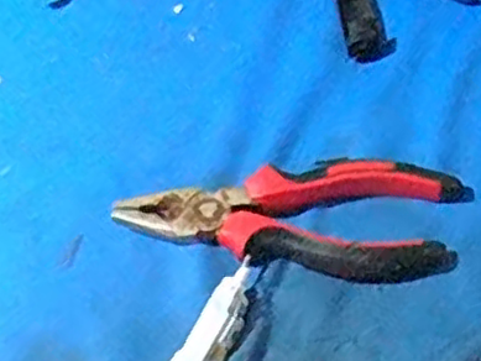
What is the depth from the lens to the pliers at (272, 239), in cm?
38.9
